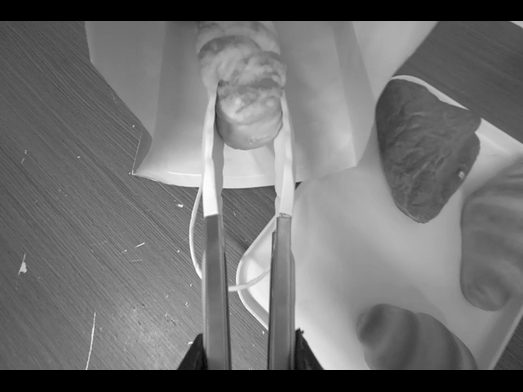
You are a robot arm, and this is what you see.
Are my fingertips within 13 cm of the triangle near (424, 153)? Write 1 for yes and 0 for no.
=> 0
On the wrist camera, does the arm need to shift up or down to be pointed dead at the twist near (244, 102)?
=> up
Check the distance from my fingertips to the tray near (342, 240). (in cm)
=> 17.1 cm
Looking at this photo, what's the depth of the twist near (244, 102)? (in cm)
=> 12.3 cm
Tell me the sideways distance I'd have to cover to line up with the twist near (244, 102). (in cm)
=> left 0.1 cm
